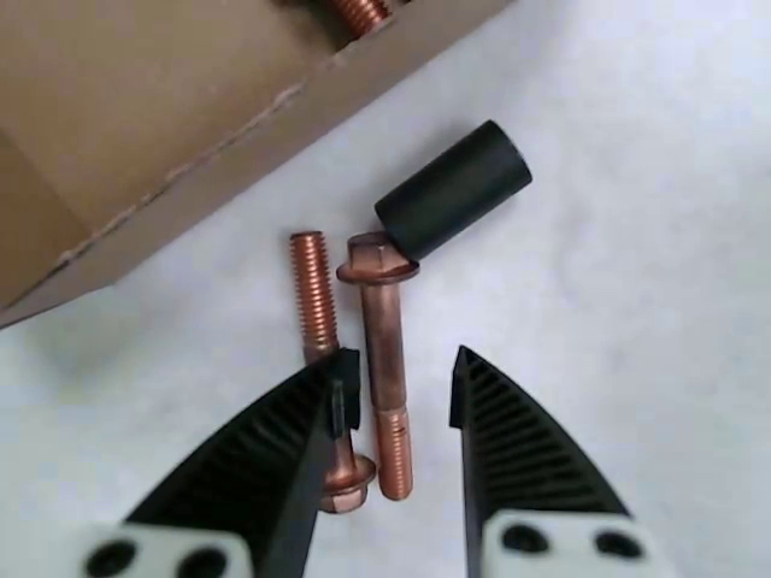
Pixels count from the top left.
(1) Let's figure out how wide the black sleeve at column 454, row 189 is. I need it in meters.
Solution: Maybe 0.018 m.
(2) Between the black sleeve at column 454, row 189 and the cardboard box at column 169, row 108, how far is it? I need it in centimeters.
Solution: roughly 8.2 cm
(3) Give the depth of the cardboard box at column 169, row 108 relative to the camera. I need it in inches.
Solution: Close to 5.8 in.
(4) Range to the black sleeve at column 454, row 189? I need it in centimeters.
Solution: 12.8 cm from the camera.
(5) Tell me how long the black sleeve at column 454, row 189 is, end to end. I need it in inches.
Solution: I make the black sleeve at column 454, row 189 about 1.4 in.
